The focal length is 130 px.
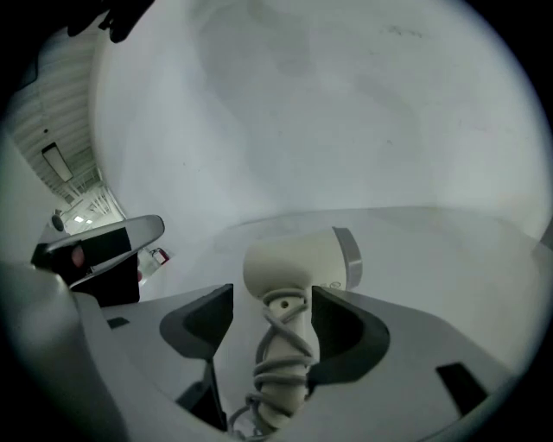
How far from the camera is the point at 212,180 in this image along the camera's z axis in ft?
1.085

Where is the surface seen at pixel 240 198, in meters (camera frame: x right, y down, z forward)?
(-0.092, -0.061, 0.334)

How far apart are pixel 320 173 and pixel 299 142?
0.067 metres

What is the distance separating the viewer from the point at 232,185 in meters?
0.317

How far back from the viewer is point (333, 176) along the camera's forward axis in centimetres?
21.9

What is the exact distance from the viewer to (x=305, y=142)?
20.2 centimetres

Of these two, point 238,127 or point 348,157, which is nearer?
point 348,157

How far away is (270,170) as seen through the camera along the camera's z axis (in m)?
0.258

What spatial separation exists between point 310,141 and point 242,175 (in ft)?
0.551

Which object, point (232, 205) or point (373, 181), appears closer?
point (373, 181)

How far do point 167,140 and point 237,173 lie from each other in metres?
0.281

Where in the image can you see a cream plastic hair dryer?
(289, 264)

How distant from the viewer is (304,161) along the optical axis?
223 millimetres

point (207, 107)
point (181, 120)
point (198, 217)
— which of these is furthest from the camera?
point (198, 217)

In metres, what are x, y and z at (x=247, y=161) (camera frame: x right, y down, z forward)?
(-0.061, -0.128, 0.263)

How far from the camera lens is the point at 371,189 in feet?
0.681

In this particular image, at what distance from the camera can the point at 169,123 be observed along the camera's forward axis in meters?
0.254

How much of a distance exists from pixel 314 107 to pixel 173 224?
28.13 inches
